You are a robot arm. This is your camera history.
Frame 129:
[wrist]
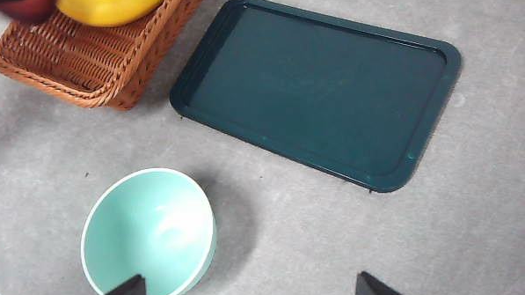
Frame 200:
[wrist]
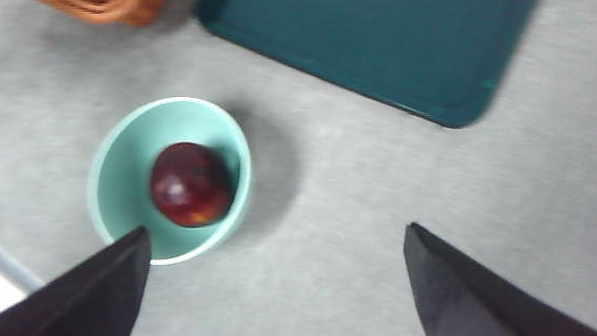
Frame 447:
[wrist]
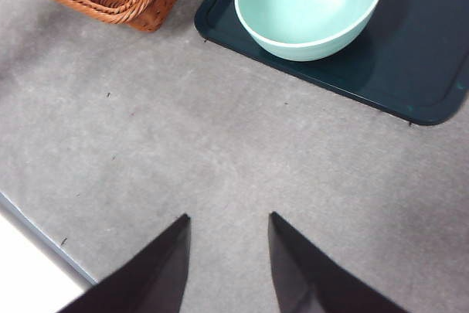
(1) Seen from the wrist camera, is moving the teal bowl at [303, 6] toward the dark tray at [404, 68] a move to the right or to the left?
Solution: Right.
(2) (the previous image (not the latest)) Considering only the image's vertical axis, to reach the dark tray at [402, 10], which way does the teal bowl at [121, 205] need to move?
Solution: Up.
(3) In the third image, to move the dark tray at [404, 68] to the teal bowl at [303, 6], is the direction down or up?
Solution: Up.
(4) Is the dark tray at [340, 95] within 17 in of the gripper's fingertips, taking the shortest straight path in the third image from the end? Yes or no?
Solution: Yes.
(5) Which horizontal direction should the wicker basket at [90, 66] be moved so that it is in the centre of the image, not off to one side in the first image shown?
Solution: Right.
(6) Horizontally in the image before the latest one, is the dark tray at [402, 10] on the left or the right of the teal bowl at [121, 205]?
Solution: Right.
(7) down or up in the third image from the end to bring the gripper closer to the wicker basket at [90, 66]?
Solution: Up.
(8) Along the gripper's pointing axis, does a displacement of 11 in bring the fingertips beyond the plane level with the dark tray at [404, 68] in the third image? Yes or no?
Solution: Yes.
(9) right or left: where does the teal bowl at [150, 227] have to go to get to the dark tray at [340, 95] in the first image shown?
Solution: Right.
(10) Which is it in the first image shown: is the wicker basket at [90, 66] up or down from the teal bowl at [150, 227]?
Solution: Up.
